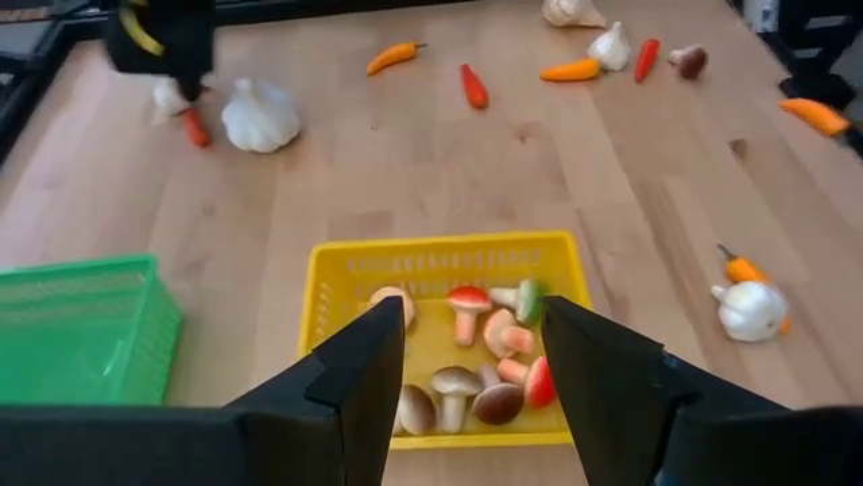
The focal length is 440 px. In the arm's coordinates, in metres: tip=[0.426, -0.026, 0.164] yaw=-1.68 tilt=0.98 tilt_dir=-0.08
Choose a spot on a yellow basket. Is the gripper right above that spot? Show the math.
Yellow basket: at (445, 257)
Going straight down, the gripper lands at: (469, 432)
Gap right in the picture ≈ -0.010 m
Gap up in the picture ≈ 0.101 m
Picture right, in the arm's axes = (cos(yaw), sin(yaw)) = (cos(-1.68), sin(-1.68)) = (-0.109, -0.994)
Picture up, in the arm's axes = (-sin(yaw), cos(yaw)) = (0.994, -0.109)
Move = gap right × picture right + gap up × picture up = -0.010 × (-0.109, -0.994) + 0.101 × (0.994, -0.109) = (0.101, -0.001) m
New position = tip + move = (0.426, -0.026) + (0.101, -0.001) = (0.527, -0.027) m
Length of the move = √(0.101² + (-0.001)²) = 0.101 m
Lined up (within 0.02 m)? 0.101 ≥ 0.02, so no
